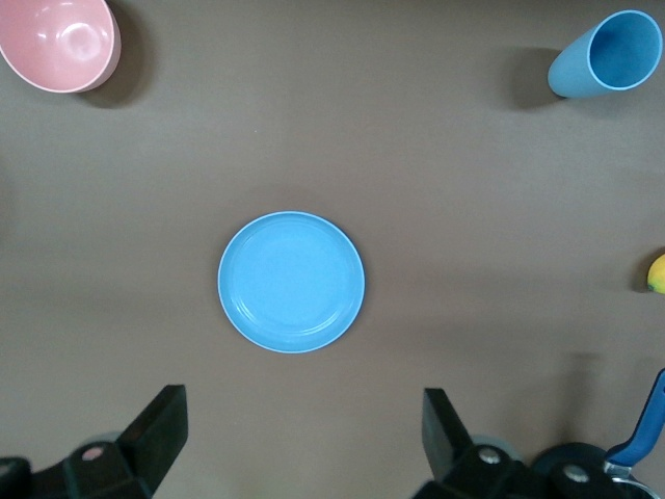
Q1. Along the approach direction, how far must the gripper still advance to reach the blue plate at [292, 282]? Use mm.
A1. 398 mm

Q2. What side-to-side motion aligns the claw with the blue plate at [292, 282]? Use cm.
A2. 4.5 cm to the left

